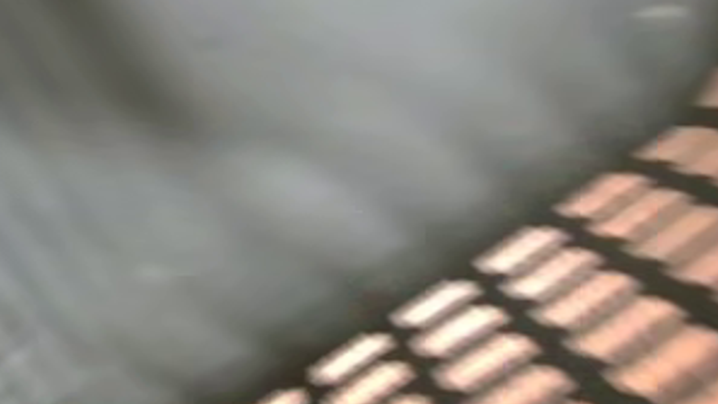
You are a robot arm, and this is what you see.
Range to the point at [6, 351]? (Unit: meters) Approx. 0.282m
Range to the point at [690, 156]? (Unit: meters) Approx. 0.273m
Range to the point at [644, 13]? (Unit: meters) Approx. 0.304m
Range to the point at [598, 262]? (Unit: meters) Approx. 0.253m
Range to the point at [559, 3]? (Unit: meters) Approx. 0.301m
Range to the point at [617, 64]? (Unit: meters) Approx. 0.308m
